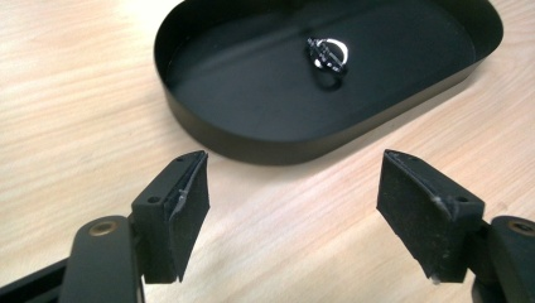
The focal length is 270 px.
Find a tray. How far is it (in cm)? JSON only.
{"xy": [271, 110], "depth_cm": 19.3}
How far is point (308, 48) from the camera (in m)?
0.227
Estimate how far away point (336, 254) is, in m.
0.150
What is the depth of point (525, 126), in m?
0.215
